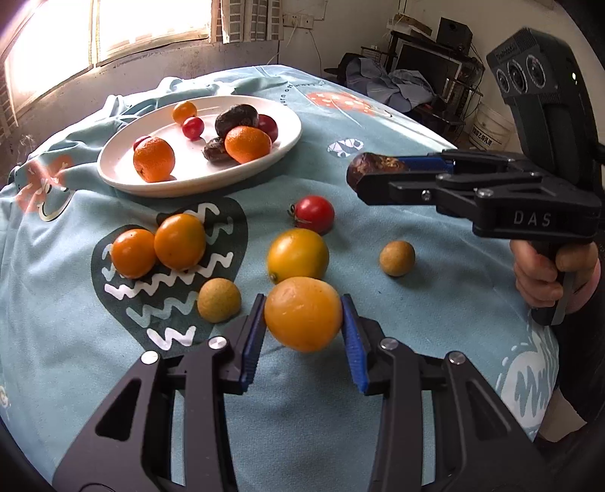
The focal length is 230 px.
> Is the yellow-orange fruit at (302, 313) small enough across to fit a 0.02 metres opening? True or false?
false
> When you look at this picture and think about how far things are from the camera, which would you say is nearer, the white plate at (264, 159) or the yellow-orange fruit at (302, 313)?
The yellow-orange fruit is closer.
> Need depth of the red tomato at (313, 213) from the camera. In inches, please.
The red tomato at (313, 213) sits about 6.8 inches away.
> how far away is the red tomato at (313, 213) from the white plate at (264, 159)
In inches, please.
About 2.5 inches, straight-line.
